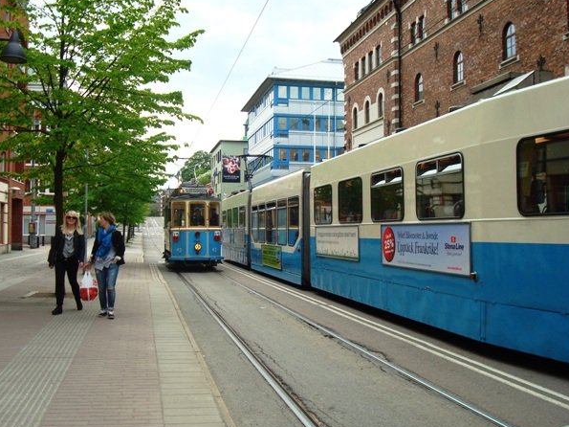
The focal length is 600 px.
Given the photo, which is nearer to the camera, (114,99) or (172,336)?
(172,336)

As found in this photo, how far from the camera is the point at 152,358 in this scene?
7.02 meters

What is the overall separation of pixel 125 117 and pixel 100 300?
420 centimetres

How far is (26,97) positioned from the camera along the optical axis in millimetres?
12325

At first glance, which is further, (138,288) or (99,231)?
(138,288)

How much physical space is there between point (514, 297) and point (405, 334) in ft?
8.89

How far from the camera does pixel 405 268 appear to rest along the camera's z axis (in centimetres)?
907

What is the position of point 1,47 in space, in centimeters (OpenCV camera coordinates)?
(-580, -340, 1244)

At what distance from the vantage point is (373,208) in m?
10.3

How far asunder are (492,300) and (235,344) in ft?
11.5

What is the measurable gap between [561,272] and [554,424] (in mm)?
1726

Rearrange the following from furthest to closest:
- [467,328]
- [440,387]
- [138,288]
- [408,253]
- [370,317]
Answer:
[138,288] → [370,317] → [408,253] → [467,328] → [440,387]

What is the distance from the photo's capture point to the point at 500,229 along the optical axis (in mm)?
6880

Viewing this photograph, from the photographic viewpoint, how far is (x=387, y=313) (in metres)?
11.4

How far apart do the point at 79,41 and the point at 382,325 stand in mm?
8163

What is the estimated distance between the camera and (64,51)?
1263 cm

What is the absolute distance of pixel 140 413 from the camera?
489 centimetres

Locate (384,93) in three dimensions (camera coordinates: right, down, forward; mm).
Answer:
(5509, -6583, 33208)

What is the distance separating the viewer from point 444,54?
2708cm

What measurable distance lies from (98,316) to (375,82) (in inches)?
1068

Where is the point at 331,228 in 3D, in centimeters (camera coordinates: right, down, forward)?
(96, 30, 1239)

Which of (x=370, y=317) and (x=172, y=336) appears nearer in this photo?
(x=172, y=336)

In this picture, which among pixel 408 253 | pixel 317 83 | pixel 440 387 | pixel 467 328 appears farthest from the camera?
pixel 317 83
